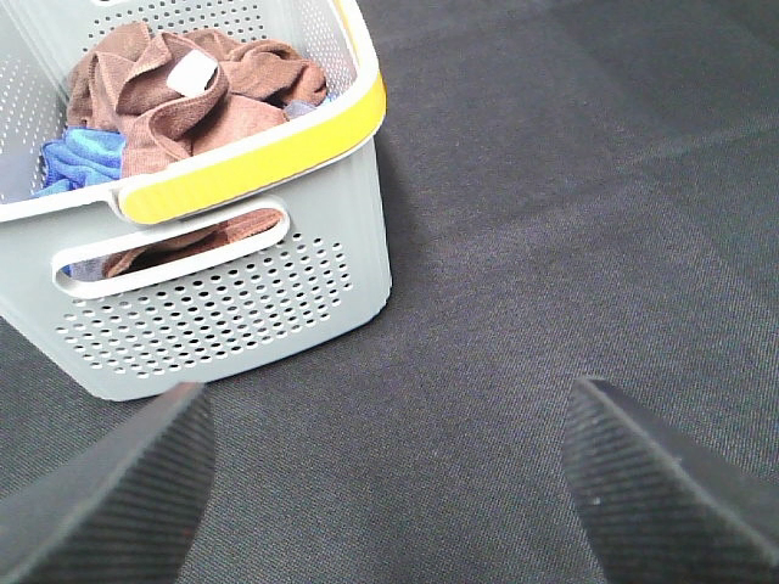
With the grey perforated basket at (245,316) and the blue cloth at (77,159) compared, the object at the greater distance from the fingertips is the blue cloth.
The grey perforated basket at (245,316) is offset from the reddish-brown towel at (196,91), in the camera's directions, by 5.1 centimeters right, 16.1 centimeters down and 6.7 centimeters back.
